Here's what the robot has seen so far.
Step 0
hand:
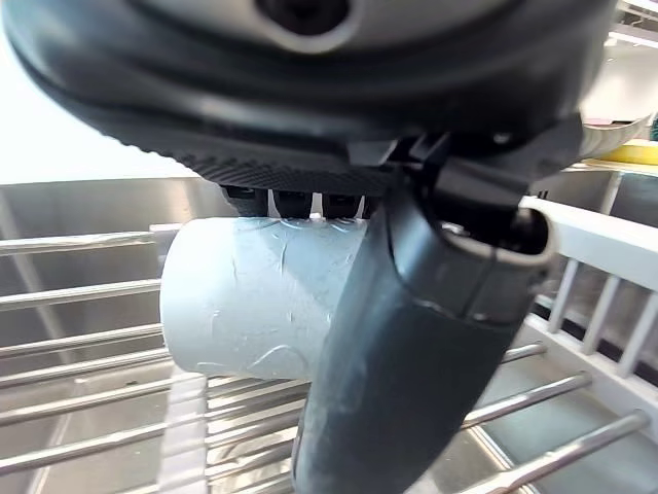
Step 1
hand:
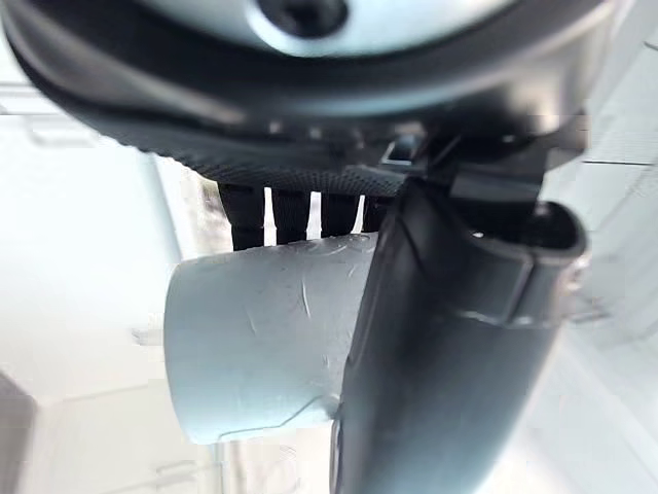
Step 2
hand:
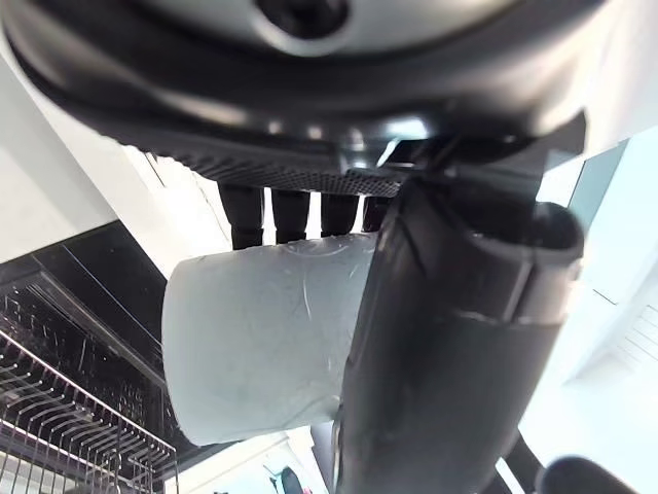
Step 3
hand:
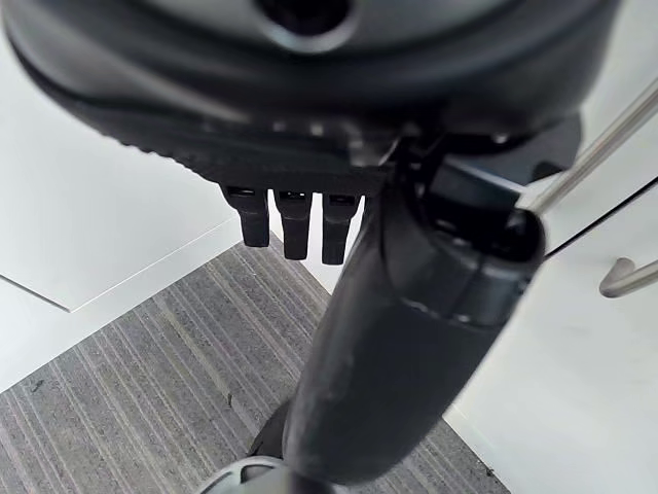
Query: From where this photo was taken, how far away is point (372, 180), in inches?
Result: 3.0 inches, roughly.
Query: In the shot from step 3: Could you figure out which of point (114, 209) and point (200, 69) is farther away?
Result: The farther one is point (114, 209).
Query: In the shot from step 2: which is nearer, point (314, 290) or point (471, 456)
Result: I'd say point (471, 456).
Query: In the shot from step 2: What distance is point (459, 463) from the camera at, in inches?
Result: I'd estimate 2.5 inches.
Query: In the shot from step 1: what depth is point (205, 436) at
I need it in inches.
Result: It's about 4.1 inches away.
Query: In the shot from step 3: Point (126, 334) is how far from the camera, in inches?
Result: Maybe 24.7 inches.
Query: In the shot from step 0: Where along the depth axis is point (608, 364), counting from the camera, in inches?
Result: Approximately 6.4 inches.
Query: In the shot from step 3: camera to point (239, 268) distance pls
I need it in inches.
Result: 28.1 inches.
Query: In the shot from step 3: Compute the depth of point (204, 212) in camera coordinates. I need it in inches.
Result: Around 23.1 inches.
